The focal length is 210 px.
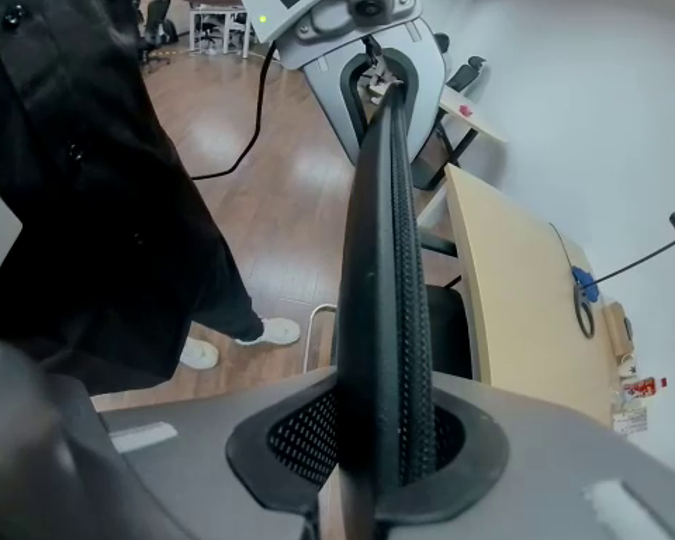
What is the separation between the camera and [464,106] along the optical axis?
104.0 cm

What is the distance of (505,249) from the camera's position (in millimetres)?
458

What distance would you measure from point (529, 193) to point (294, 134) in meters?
2.000

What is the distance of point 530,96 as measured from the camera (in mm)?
1056

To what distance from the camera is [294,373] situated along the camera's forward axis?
3.021 ft

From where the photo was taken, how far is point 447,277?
1368mm

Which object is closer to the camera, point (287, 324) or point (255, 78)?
point (287, 324)

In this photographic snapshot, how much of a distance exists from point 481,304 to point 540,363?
0.729ft

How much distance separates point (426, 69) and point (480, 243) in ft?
1.471

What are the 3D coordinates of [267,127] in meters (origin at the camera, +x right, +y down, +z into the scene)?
(-0.647, -1.237, 1.637)

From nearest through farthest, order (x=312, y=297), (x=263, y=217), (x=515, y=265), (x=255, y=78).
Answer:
(x=515, y=265) < (x=312, y=297) < (x=263, y=217) < (x=255, y=78)

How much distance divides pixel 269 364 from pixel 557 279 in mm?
1191

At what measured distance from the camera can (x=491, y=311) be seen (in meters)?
0.353

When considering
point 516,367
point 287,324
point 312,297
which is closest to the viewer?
point 516,367

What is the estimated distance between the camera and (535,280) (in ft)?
1.443

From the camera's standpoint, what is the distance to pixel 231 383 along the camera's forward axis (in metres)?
0.839

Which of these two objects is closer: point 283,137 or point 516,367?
point 516,367

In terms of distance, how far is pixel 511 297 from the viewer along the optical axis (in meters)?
0.386

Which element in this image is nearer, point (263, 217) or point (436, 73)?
point (436, 73)

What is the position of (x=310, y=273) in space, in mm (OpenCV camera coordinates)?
(-150, 19, 1158)

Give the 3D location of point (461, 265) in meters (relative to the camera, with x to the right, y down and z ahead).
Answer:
(0.296, -0.010, 0.451)

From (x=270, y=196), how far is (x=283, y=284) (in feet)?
2.004

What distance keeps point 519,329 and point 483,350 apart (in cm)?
12.9
